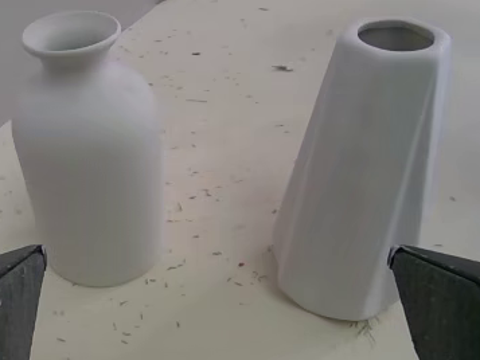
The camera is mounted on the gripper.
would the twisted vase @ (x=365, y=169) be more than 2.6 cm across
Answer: Yes.
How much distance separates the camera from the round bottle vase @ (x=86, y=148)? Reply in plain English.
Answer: It's about 24.6 cm away.
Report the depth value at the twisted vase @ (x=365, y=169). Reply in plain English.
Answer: 22.6 cm.
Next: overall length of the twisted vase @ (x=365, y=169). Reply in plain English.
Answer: Best guess, 14.6 cm.
